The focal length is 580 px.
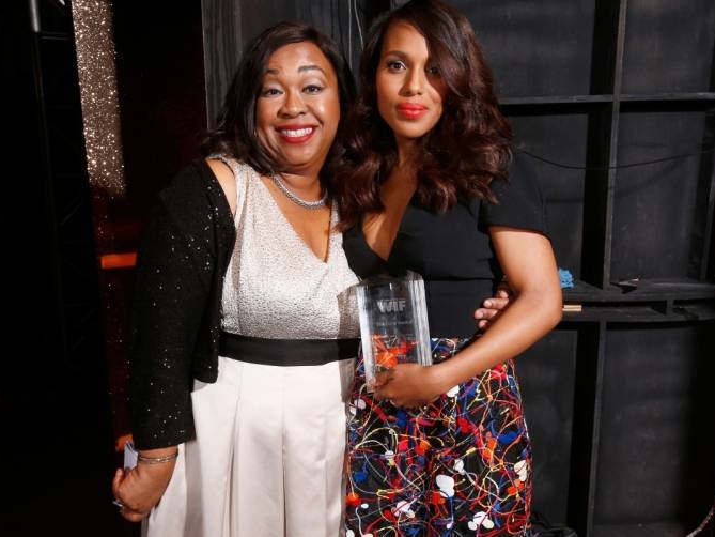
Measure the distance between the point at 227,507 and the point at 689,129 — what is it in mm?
1945

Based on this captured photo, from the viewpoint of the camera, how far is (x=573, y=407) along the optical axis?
2.31 m

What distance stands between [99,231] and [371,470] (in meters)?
1.25

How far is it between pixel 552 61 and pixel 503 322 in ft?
4.26

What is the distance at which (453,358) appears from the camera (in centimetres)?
120

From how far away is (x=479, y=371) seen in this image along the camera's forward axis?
1.21 meters

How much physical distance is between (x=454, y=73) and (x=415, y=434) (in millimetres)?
801

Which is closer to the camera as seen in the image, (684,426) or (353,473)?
(353,473)

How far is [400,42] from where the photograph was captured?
4.17 feet

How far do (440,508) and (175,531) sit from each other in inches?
25.4

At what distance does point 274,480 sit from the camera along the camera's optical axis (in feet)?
4.65

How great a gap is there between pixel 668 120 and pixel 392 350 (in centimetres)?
148

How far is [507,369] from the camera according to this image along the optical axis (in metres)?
1.33

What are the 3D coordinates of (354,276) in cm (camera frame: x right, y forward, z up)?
(-1, 142, -2)

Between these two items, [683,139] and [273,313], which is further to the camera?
[683,139]

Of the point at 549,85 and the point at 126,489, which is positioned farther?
the point at 549,85

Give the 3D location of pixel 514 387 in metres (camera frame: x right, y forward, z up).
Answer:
(0.36, 1.34, -0.27)

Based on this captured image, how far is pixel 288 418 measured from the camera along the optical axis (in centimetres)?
138

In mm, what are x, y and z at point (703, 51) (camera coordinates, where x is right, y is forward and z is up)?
(1208, 2026, 755)

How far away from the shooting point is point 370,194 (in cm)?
144

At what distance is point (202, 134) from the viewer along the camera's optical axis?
158 cm
